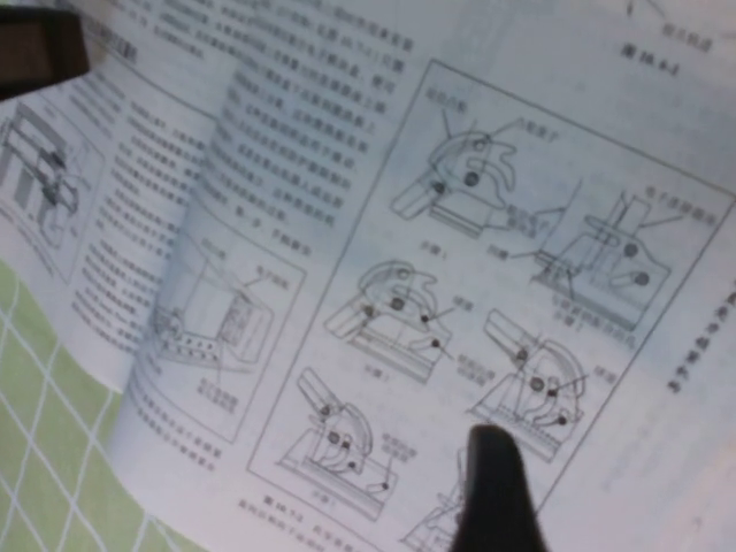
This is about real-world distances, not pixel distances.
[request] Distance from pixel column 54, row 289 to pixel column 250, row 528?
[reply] 14.0 cm
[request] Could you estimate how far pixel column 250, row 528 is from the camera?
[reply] 21.0 cm
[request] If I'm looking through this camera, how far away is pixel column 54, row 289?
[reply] 28.7 cm
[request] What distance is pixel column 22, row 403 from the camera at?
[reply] 36.0 cm
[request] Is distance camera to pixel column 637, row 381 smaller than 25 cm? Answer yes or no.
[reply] Yes
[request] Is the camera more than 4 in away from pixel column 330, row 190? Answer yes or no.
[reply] Yes
